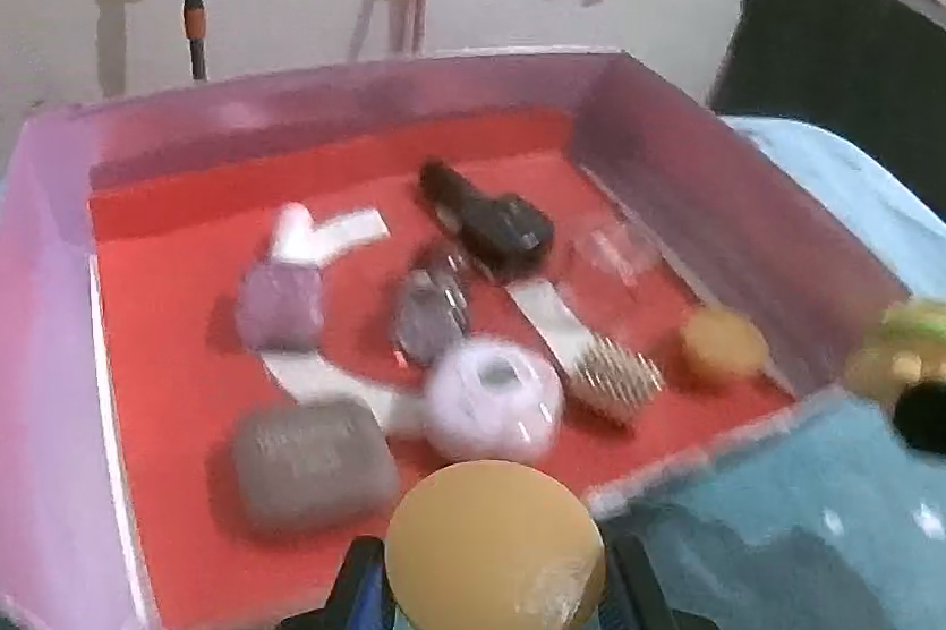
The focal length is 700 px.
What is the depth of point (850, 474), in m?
0.26
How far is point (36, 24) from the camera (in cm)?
86.0
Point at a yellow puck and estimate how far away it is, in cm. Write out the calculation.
Pixel: (723, 343)
Opposite edges: (690, 315), (753, 378)
Size in pixels = sqrt((753 - 690)^2 + (378 - 315)^2) = 89 px
Actual size ≈ 3.7 cm
Depth = focal length * actual size / size in pixels = 700 * 3.7 / 89 = 29.1 cm
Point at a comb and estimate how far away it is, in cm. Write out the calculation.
Pixel: (613, 377)
Opposite edges: (577, 358), (648, 405)
Size in pixels = sqrt((648 - 577)^2 + (405 - 358)^2) = 85 px
Actual size ≈ 3.1 cm
Depth = focal length * actual size / size in pixels = 700 * 3.1 / 85 = 25.5 cm
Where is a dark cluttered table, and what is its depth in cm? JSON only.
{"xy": [896, 77], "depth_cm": 102.2}
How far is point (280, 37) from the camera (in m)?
1.07
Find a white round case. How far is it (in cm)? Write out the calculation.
Pixel: (494, 400)
Opposite edges: (422, 396), (563, 402)
Size in pixels = sqrt((563 - 422)^2 + (402 - 396)^2) = 141 px
Actual size ≈ 4.8 cm
Depth = focal length * actual size / size in pixels = 700 * 4.8 / 141 = 23.8 cm
